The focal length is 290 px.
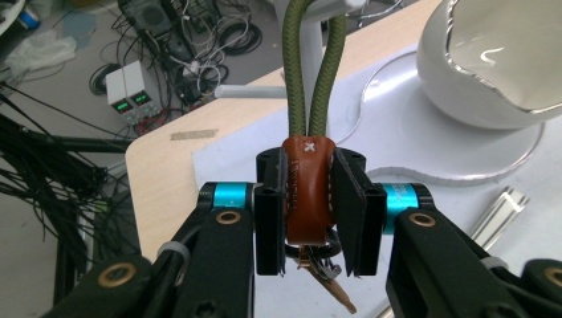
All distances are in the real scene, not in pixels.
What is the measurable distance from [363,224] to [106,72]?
1.80 meters

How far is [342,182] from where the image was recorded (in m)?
0.09

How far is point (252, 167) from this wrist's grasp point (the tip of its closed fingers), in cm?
20.9

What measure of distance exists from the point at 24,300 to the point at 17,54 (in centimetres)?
157.0

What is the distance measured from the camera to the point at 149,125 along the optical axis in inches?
49.51

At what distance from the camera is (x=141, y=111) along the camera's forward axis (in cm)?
124.0

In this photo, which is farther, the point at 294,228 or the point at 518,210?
the point at 518,210

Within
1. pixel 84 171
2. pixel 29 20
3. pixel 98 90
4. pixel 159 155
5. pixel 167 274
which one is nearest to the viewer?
pixel 167 274

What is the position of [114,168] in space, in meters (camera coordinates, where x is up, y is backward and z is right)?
(-0.040, -1.145, -0.667)

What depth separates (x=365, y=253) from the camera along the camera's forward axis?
7.7 cm

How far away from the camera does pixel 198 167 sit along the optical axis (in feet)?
1.09

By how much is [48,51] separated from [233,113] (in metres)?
1.99

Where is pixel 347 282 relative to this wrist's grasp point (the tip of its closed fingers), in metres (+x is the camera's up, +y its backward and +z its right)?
(-0.098, -0.131, 0.047)

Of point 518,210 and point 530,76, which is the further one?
point 530,76

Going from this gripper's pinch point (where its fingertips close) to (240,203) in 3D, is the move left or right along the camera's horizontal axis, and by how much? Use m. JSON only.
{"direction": "left", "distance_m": 0.021}

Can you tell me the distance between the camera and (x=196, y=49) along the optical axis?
143.8 centimetres

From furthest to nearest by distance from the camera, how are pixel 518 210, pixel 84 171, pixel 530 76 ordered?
1. pixel 84 171
2. pixel 530 76
3. pixel 518 210

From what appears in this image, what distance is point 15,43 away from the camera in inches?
72.60

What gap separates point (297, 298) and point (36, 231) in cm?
128.8

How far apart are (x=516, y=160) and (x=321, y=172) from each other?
250mm

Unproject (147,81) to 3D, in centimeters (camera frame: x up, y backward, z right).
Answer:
(33.9, -125.3, -58.4)

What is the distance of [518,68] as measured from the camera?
271mm

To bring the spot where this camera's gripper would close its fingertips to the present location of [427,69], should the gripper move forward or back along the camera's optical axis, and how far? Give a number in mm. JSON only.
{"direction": "forward", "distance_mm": 136}

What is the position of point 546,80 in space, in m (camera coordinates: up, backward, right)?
(0.071, -0.258, 0.239)

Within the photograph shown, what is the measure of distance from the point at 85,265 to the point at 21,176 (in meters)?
0.34

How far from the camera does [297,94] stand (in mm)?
114
